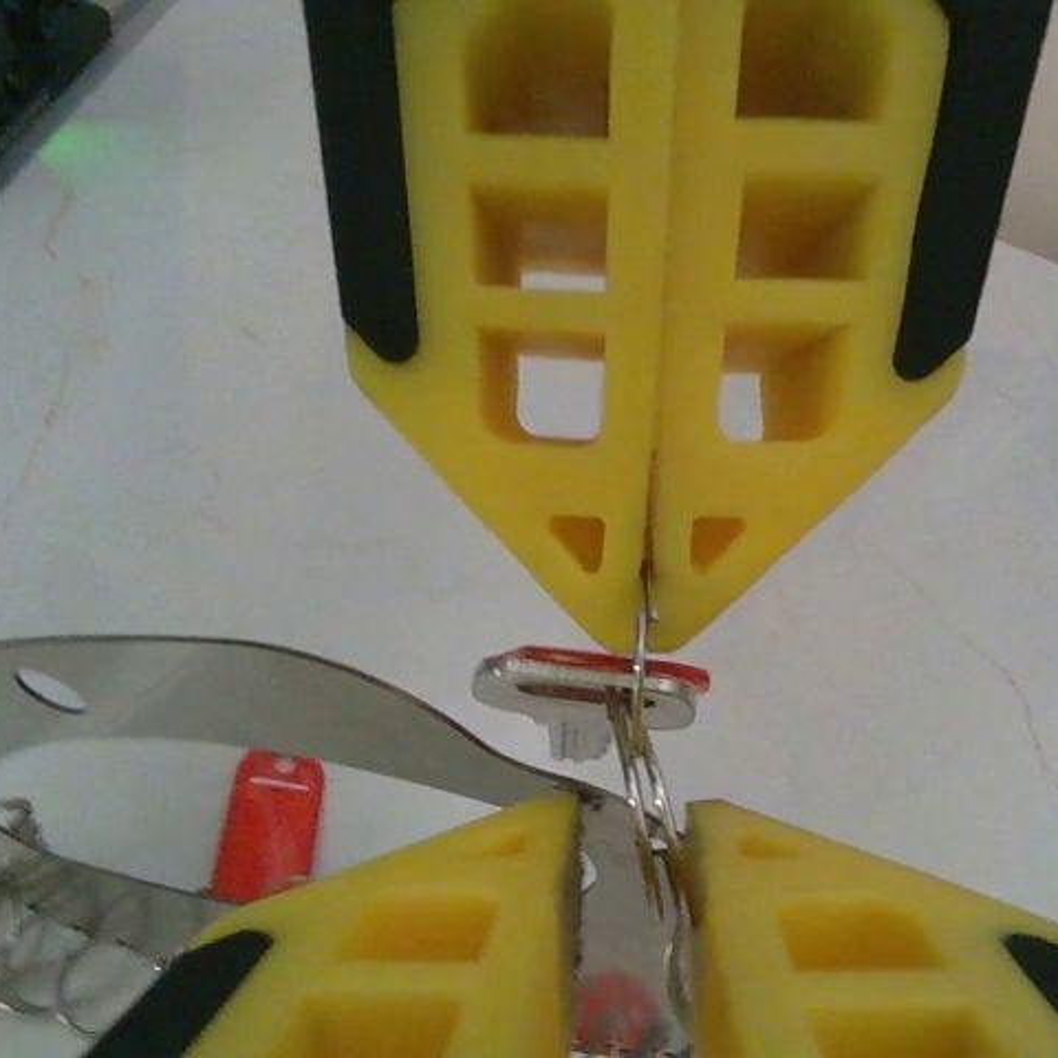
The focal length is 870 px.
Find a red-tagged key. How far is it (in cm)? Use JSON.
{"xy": [278, 792], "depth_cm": 21.5}
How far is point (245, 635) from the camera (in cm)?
24.1
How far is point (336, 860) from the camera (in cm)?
21.4
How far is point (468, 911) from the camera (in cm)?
7.2
